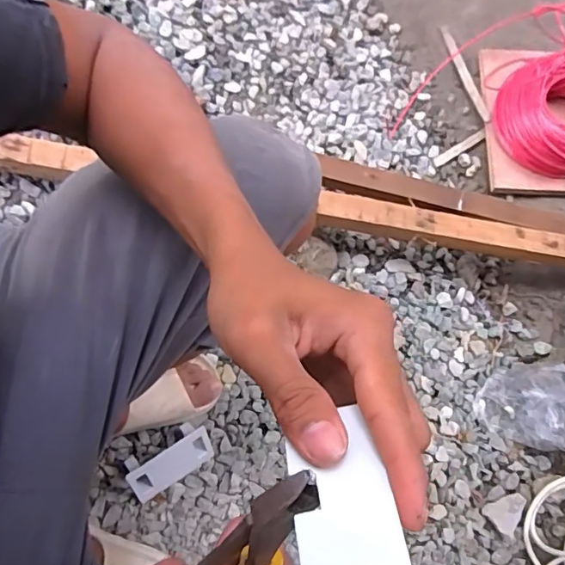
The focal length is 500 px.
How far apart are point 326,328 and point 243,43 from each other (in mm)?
1036

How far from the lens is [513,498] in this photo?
72.3 cm

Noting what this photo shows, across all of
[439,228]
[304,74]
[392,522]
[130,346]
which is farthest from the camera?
[304,74]

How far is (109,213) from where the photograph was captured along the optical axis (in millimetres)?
419

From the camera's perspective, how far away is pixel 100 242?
1.390 feet

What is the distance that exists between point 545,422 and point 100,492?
69.6cm

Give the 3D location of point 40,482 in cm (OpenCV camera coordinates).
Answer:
(-18.5, 15.7, 36.6)

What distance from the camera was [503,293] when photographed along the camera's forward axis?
92.4 cm

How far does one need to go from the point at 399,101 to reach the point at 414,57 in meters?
0.114

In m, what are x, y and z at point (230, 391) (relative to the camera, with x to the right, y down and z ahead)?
(-0.077, 0.175, 0.746)

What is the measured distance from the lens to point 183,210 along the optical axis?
0.977 feet

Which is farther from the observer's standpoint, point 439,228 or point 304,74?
point 304,74

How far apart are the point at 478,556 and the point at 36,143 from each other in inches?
34.92

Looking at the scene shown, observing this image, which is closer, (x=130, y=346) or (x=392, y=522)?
(x=392, y=522)

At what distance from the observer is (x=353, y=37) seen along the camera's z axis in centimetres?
116.4

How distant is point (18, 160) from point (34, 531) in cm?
56.0

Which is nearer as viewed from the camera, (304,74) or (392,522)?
(392,522)

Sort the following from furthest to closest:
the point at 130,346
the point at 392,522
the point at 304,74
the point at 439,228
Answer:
the point at 304,74 → the point at 439,228 → the point at 130,346 → the point at 392,522

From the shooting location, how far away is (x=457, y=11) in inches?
47.22

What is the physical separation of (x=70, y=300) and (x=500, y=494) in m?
0.700

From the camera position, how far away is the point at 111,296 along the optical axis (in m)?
0.419

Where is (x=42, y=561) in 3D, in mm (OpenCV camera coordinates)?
(-181, 212, 347)

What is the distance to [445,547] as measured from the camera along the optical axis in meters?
0.695
